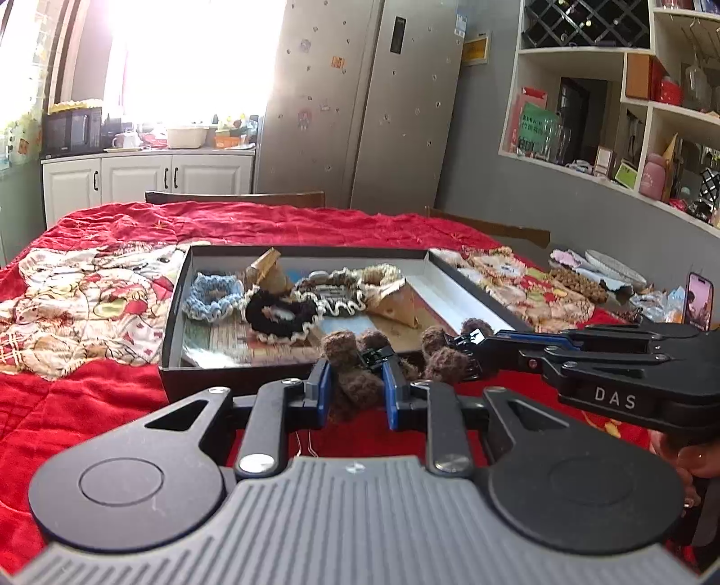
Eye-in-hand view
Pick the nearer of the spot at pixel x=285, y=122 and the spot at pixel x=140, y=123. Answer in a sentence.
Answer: Comparing how far the spot at pixel x=285, y=122 and the spot at pixel x=140, y=123 are from the camera, the nearer is the spot at pixel x=285, y=122.
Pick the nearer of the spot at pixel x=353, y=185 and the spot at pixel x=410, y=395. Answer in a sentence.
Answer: Comparing how far the spot at pixel x=353, y=185 and the spot at pixel x=410, y=395 are from the camera, the nearer is the spot at pixel x=410, y=395.
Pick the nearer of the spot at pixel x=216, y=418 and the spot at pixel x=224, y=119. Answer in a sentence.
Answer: Comparing how far the spot at pixel x=216, y=418 and the spot at pixel x=224, y=119 are from the camera, the nearer is the spot at pixel x=216, y=418.
